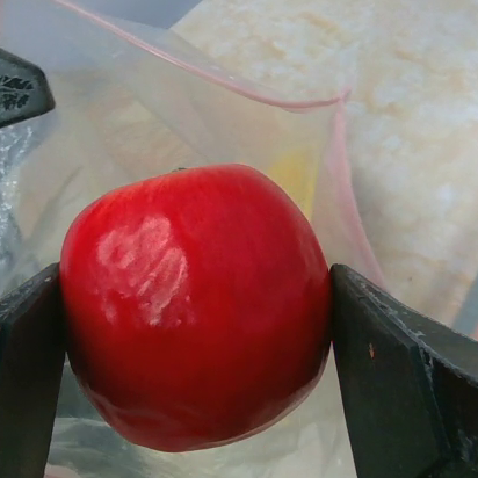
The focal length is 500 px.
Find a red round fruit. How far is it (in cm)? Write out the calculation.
Position in the image: (194, 273)
Endpoints: (182, 171), (213, 445)
Apparent size = √((213 − 182)² + (445 − 171)²) = 276 px
Actual size ≈ 6.4 cm
Depth = focal length × actual size / apparent size = 500 × 6.4 / 276 = 11.6 cm
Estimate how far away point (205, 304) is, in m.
0.107
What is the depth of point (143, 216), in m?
0.115
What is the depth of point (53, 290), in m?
0.122
